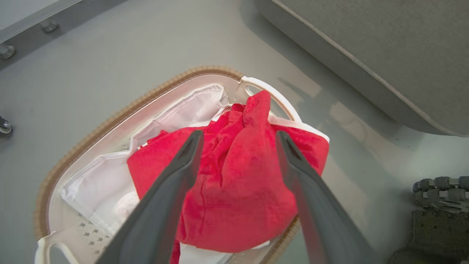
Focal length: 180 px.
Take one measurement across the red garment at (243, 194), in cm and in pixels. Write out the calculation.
Real span ≈ 16.0 cm
Opposite edges: (214, 121), (262, 242)
Span in the image = √((262 - 214)² + (242 - 121)²) = 130 px
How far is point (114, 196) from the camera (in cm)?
23.9
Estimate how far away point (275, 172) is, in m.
0.16
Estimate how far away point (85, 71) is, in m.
0.38
